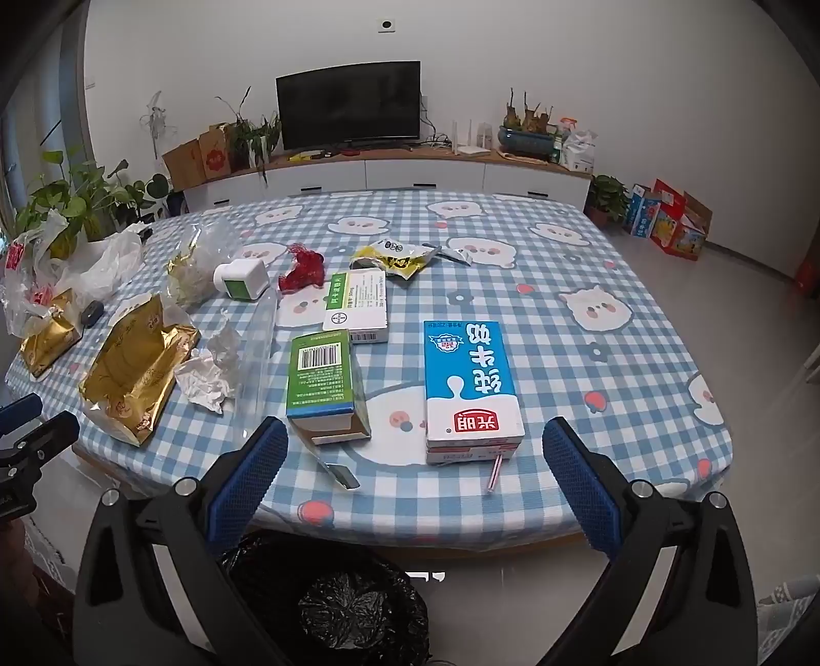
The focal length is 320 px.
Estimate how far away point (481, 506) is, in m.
0.192
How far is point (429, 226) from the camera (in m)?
0.482
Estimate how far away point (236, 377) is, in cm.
23.9
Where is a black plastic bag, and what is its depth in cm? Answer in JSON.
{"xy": [354, 586], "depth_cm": 45.7}
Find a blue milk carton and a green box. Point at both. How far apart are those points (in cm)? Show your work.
Blue milk carton: at (474, 412), depth ≈ 20.2 cm
Green box: at (326, 394), depth ≈ 20.2 cm
Gap across the image ≈ 9.9 cm
Depth gap = 20.2 - 20.2 = 0.0 cm
Distance = √(gap across the image² + depth gap²) = √(9.9² + 0.0²) = 9.9 cm
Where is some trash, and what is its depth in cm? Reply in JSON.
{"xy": [308, 271], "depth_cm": 36.3}
